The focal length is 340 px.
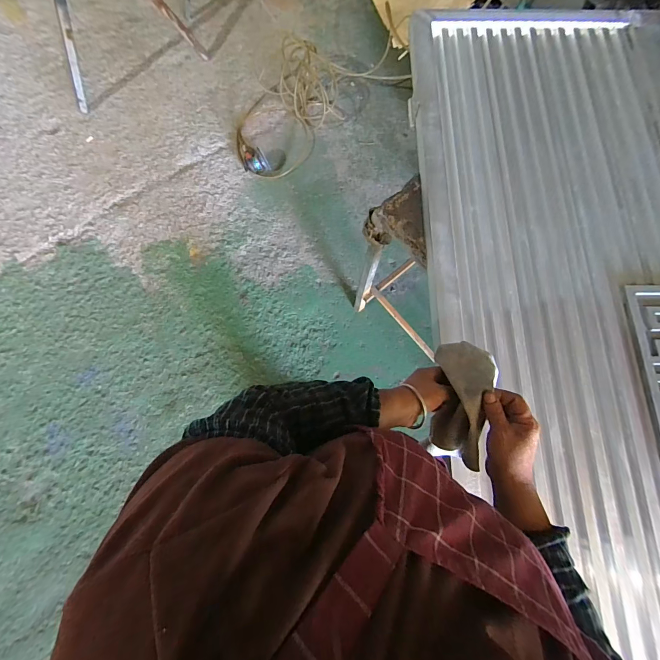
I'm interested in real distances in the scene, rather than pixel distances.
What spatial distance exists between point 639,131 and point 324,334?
1108 mm

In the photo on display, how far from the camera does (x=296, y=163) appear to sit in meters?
1.67

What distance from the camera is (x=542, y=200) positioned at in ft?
2.58

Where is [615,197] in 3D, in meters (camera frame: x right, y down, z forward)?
(0.658, -0.305, 0.788)

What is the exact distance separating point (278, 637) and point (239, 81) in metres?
2.25

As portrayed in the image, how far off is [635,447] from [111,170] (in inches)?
84.41

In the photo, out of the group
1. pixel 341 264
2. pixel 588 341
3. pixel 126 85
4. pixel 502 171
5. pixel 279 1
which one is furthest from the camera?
pixel 279 1

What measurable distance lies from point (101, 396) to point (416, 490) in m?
1.44

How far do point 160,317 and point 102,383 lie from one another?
0.34 m

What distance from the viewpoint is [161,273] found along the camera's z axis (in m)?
1.50

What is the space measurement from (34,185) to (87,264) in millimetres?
519

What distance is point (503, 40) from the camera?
932mm

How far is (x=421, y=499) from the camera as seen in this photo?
0.901 ft

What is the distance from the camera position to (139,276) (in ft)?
4.87

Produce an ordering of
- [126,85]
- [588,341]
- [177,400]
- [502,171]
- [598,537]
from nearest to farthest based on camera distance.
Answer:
[598,537] < [588,341] < [502,171] < [177,400] < [126,85]

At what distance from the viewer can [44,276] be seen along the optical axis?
1.47 meters

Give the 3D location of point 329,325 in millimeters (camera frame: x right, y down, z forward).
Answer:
(-3, -18, 1443)

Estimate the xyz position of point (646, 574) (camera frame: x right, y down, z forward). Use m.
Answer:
(0.562, 0.433, 0.606)

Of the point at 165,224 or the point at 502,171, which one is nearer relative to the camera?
the point at 502,171

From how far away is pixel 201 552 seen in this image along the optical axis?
164mm

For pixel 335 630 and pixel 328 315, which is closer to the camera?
pixel 335 630

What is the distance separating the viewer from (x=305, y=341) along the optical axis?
1.43 metres
